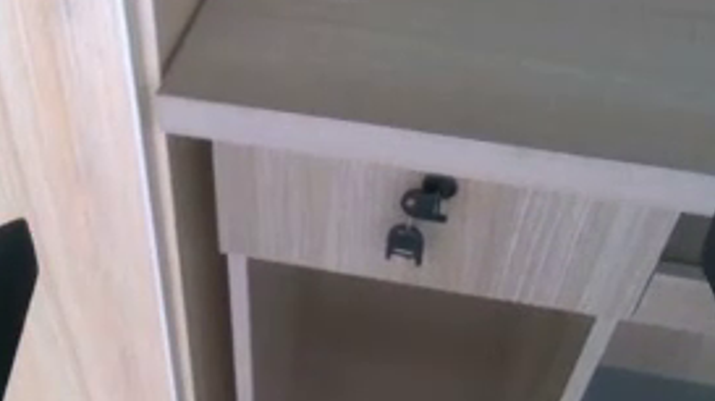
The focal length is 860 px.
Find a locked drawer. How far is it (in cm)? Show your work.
Location: (527, 247)
Opposite edges: (218, 197), (653, 266)
Apparent size = sqrt((653 - 218)**2 + (266 - 197)**2) = 440 px
True size ~ 27.9 cm
Depth = focal length * true size / apparent size = 860 * 27.9 / 440 = 54.5 cm
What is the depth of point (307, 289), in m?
1.045
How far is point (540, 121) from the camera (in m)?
0.491
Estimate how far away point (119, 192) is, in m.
0.580
